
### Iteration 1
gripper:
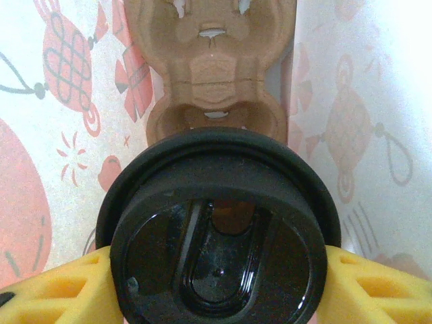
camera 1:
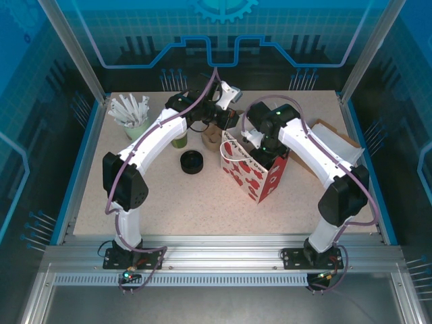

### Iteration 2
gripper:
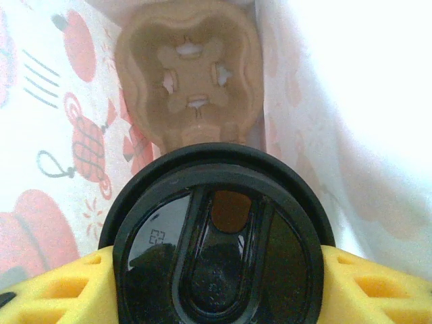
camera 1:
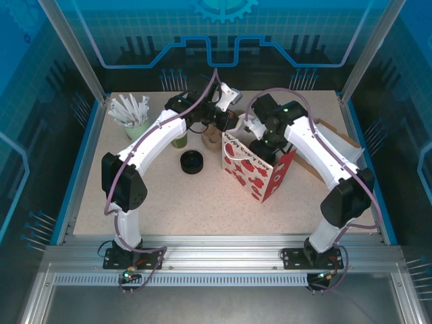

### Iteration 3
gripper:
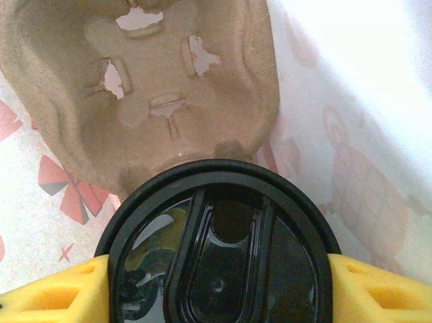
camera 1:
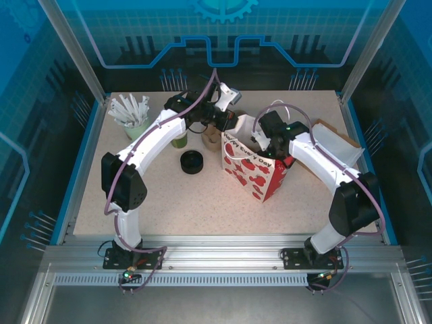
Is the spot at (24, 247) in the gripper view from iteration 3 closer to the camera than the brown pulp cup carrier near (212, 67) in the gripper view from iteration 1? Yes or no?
yes

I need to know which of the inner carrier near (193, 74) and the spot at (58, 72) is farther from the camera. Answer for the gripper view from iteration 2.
the inner carrier near (193, 74)

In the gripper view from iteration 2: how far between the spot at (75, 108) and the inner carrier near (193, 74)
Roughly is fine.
0.12 m

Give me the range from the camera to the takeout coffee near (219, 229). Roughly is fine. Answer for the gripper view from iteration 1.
0.08 m

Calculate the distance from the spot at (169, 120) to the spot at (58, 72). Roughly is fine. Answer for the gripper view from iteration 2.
0.10 m

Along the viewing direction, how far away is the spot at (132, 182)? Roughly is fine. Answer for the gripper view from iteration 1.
0.09 m

